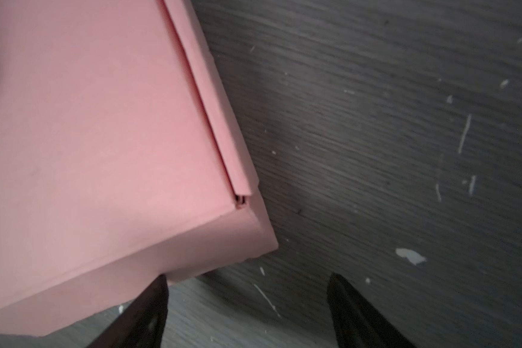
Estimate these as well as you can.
* **the pink paper box seen at column 117, row 195 above/below tool axis (wrist cam):** 4.6 centimeters up
* **TCP lateral offset to the pink paper box seen at column 117, row 195:** 4.7 centimeters left
* **the pink paper box seen at column 117, row 195 camera distance:** 7.4 centimeters
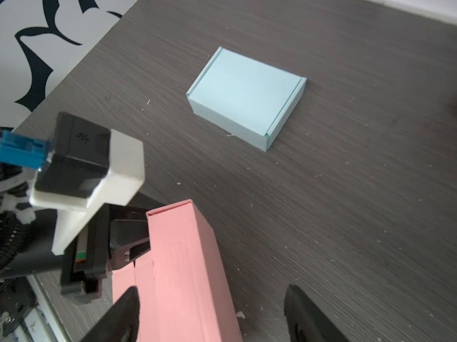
* **the pink paper box seen at column 188, row 328 above/below tool axis (wrist cam):** 6.3 centimeters down
* **TCP lateral offset to the pink paper box seen at column 188, row 328:** 1.6 centimeters left
* **the pink paper box seen at column 188, row 328 camera distance:** 14.2 centimeters
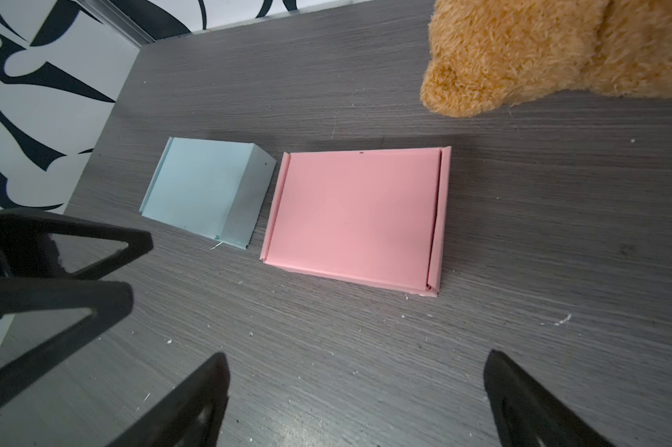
* **TCP lateral offset to the pink paper box seen at column 358, row 205:** 0.2 centimeters right
* **the pink paper box seen at column 358, row 205 camera distance:** 21.4 centimeters
